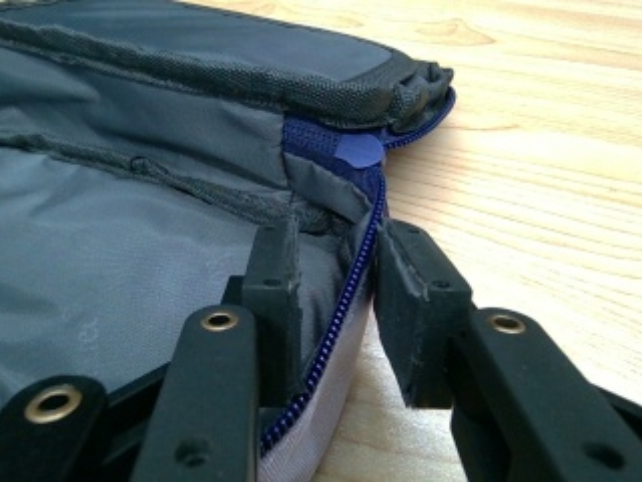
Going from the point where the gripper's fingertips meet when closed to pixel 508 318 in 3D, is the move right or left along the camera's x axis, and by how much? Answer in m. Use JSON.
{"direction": "right", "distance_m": 0.026}

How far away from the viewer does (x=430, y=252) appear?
84 millimetres

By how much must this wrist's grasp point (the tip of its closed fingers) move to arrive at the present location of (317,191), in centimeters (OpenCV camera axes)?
(-0.5, -2.2, 2.3)

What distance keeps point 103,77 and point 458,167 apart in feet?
0.450

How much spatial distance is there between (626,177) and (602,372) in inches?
3.17

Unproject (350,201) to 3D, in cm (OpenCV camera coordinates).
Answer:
(0.8, -1.1, 12.5)

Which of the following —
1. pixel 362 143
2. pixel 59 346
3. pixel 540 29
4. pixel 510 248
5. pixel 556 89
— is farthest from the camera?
pixel 540 29

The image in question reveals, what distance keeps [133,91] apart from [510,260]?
142 millimetres

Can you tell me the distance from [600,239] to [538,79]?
90 mm

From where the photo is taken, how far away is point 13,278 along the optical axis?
123 mm

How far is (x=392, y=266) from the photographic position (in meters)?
0.085

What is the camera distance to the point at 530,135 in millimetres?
178

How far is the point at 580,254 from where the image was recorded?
5.71 inches

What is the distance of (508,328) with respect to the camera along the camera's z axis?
71mm

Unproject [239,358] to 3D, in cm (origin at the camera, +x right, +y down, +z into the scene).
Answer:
(-1.2, 1.7, 6.2)

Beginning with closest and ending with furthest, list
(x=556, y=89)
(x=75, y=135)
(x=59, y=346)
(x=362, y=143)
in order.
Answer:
(x=59, y=346)
(x=362, y=143)
(x=75, y=135)
(x=556, y=89)

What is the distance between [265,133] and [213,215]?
0.107 ft

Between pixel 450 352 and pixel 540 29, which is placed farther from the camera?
pixel 540 29

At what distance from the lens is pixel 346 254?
127mm

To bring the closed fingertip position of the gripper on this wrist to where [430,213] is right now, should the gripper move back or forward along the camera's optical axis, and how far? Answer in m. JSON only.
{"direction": "forward", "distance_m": 0.044}

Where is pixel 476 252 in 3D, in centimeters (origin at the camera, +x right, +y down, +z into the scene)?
(5.1, 0.4, 14.6)

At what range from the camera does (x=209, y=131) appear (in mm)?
147

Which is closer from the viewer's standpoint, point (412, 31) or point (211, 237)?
point (211, 237)

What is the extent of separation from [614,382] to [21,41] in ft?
0.760

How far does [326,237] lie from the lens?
13.7 cm

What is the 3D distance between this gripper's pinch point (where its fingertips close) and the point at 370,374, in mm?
34

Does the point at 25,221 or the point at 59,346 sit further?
the point at 25,221
